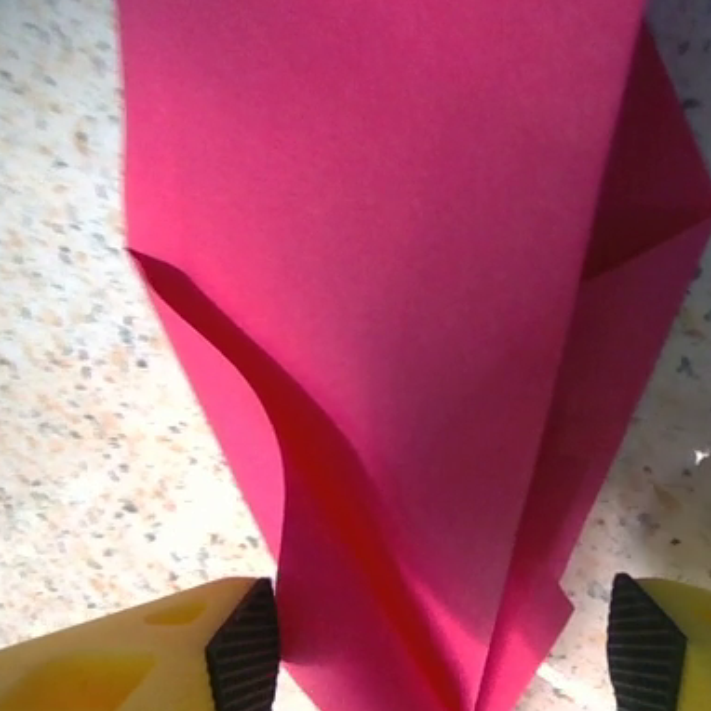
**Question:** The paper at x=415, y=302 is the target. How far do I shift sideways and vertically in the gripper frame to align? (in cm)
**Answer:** Left 0.3 centimetres, up 4.0 centimetres.

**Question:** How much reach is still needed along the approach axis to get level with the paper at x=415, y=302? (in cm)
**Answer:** Roughly 0.8 centimetres.

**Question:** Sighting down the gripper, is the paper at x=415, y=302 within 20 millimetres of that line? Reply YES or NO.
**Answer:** NO.

